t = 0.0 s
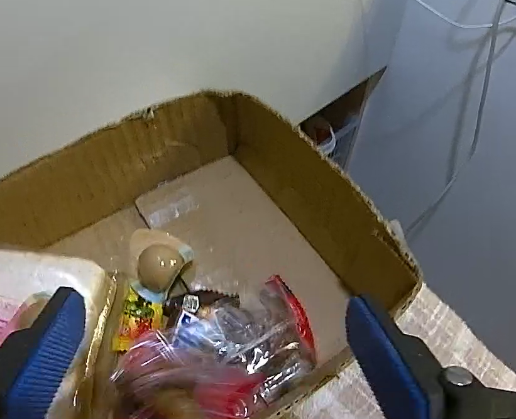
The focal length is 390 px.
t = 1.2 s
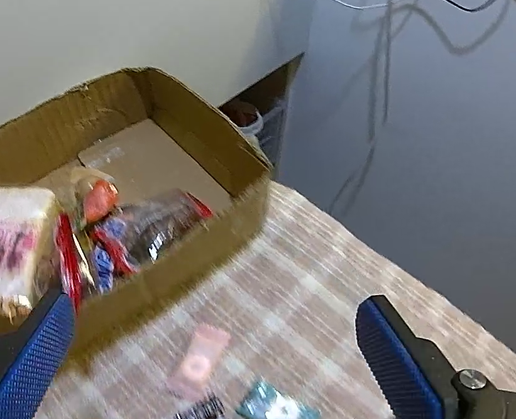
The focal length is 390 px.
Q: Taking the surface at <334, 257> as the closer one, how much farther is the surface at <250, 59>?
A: Close to 29.2 cm.
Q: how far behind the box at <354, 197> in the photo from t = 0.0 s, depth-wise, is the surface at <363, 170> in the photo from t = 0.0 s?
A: My estimate is 59.1 cm.
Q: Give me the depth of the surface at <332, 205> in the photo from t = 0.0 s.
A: I'd say 20.7 cm.
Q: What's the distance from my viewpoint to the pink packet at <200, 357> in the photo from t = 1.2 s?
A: Close to 22.5 cm.
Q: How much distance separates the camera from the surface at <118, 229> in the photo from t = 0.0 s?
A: Estimated at 23.9 cm.
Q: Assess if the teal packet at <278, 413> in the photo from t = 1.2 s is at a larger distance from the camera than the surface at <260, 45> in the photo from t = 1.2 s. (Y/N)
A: N
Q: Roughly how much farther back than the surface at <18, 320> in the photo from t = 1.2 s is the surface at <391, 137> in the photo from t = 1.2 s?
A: Something like 48.6 cm.
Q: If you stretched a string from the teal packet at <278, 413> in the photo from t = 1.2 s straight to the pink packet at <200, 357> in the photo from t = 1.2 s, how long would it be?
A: Best guess: 5.9 cm.
